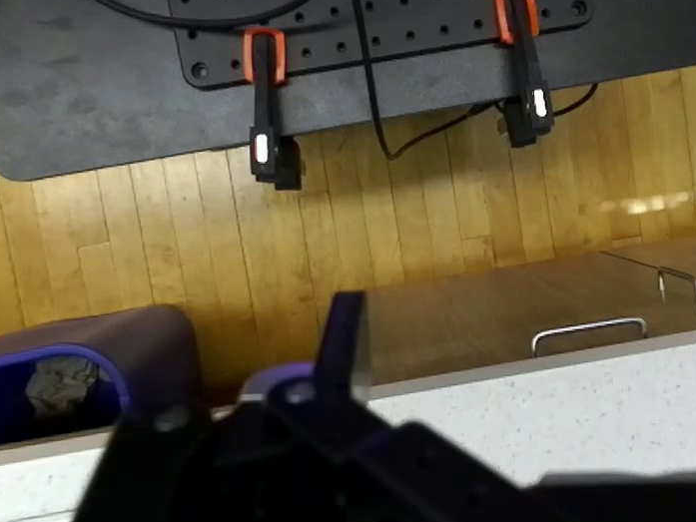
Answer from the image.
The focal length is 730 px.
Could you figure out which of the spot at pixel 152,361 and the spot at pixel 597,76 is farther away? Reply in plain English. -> The spot at pixel 152,361 sits farther back.
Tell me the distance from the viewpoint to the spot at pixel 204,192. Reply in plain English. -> Looks like 139 centimetres.
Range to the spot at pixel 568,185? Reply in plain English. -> It's roughly 137 centimetres from the lens.
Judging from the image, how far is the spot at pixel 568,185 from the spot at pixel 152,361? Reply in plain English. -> Approximately 81 centimetres.
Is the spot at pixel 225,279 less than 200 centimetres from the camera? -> Yes.
